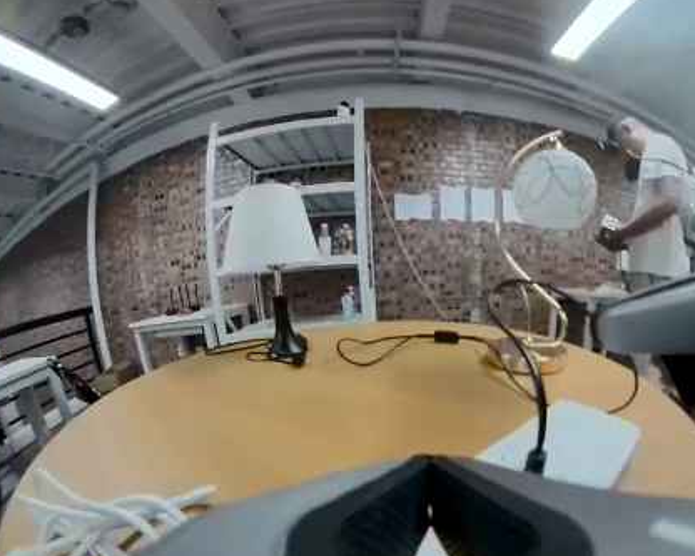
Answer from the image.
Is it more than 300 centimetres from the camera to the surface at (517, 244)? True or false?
False
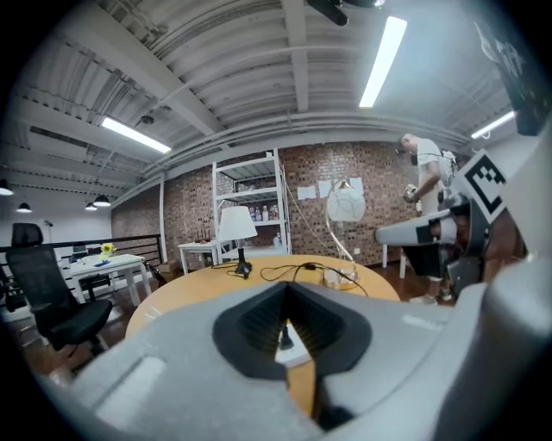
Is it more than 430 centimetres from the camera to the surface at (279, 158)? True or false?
False
